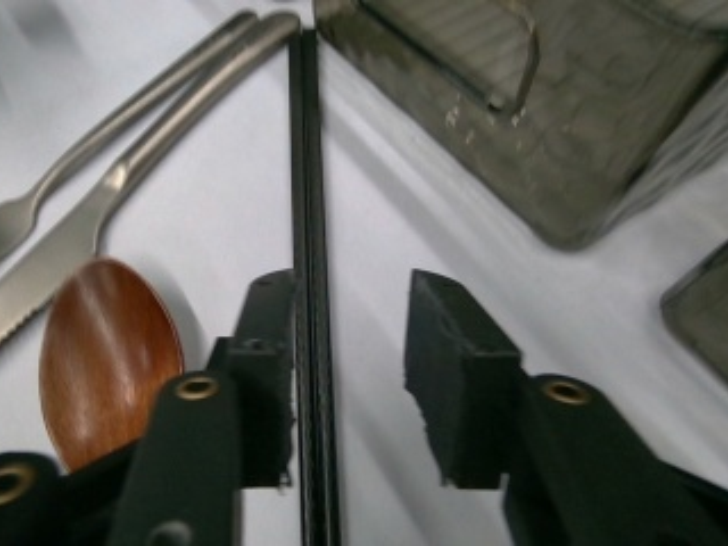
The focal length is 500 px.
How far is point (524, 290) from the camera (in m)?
0.15
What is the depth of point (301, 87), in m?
0.20
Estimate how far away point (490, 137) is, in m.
0.15
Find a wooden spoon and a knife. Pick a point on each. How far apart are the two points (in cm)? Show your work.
Wooden spoon: at (110, 346), depth ≈ 13.5 cm
Knife: at (19, 294), depth ≈ 16.2 cm
Gap across the image ≈ 4.3 cm
Depth gap = 16.2 − 13.5 = 2.7 cm
Total distance = √(gap across the image² + depth gap²) = √(4.3² + 2.7²) = 5.1 cm
